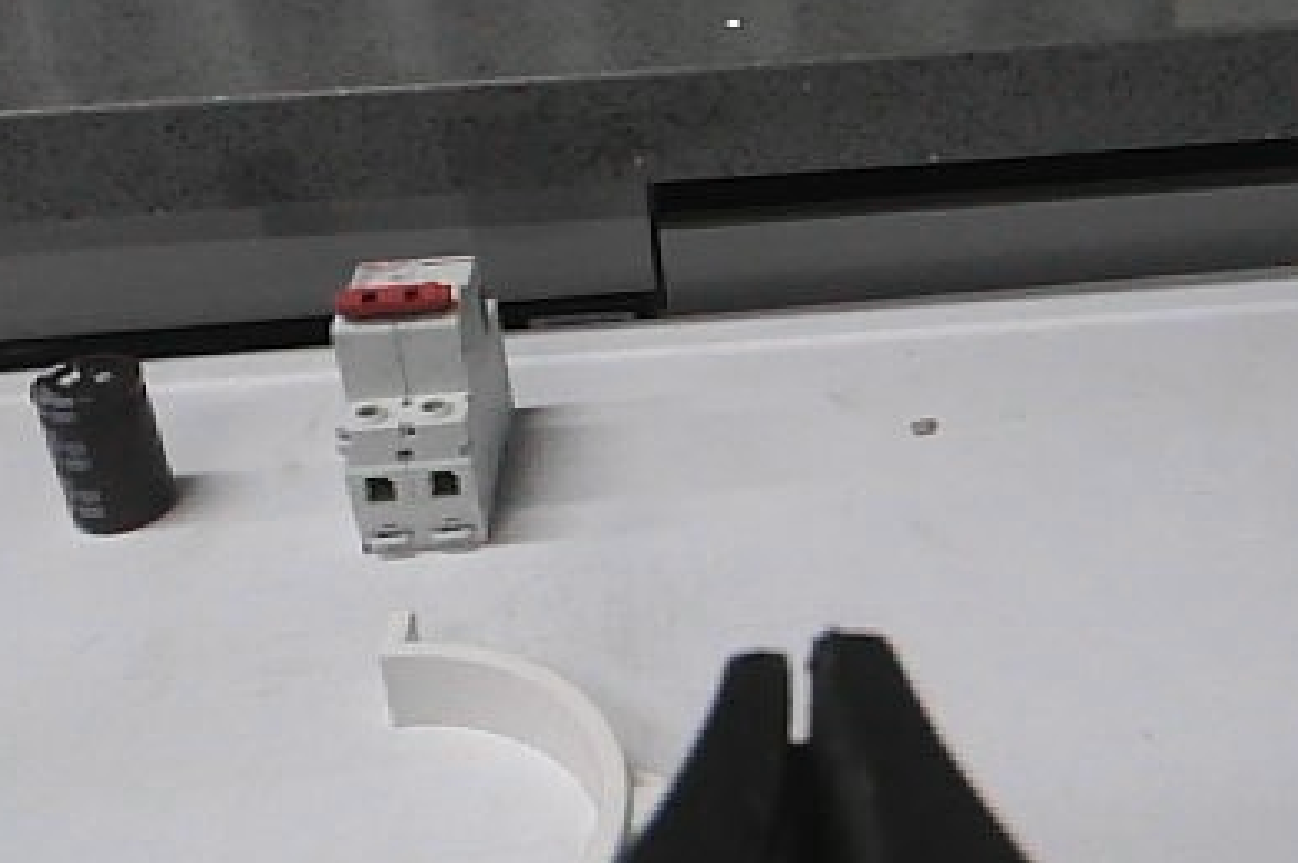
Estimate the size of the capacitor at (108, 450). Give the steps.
True size ≈ 5.2 cm
Edges: (77, 359), (134, 525)
Size in pixels = sqrt((134 - 77)^2 + (525 - 359)^2) = 176 px
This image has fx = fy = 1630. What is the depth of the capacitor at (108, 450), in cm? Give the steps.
Distance from the camera = focal length * true size / size in pixels = 1630 * 5.2 / 176 = 48.2 cm
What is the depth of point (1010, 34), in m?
0.553
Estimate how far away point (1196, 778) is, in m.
0.369
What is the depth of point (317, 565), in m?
0.470
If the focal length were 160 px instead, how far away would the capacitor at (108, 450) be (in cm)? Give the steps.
Distance from the camera = focal length * true size / size in pixels = 160 * 5.2 / 176 = 4.7 cm
